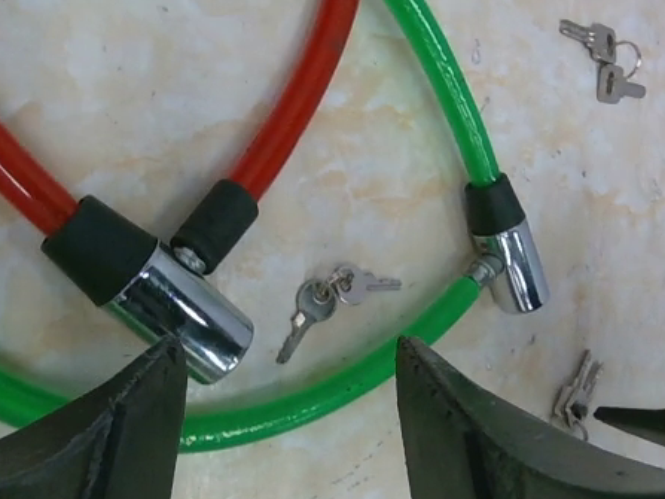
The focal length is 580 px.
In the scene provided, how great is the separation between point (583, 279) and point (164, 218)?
0.219 metres

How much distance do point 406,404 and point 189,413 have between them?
0.078 metres

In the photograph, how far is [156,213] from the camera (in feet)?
0.569

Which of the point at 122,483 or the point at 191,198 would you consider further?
the point at 191,198

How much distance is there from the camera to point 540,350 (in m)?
0.280

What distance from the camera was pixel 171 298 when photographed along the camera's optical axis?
0.152 metres

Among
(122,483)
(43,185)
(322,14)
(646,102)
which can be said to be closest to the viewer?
(122,483)

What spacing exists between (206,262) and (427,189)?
107 mm

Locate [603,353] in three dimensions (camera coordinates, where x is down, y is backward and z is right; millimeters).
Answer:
(55, -311, 141)

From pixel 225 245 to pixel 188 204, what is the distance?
20mm

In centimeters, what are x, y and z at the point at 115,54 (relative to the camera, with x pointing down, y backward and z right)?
(-5.7, -16.6, -6.3)

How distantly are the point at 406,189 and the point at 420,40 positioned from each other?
5.4cm

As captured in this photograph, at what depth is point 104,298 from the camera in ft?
0.477

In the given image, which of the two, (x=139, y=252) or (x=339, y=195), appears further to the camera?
(x=339, y=195)

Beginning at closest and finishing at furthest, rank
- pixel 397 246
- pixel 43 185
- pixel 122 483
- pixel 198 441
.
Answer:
pixel 122 483, pixel 43 185, pixel 198 441, pixel 397 246

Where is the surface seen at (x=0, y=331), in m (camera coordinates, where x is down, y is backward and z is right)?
(0.022, -0.148, -0.089)

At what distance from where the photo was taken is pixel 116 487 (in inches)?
3.47

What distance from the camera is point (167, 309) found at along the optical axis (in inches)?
5.95

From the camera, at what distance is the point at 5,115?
149 mm

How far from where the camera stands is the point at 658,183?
34.0 cm

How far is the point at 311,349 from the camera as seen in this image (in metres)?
0.206

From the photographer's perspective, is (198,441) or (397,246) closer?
(198,441)

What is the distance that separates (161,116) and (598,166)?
22.8 cm
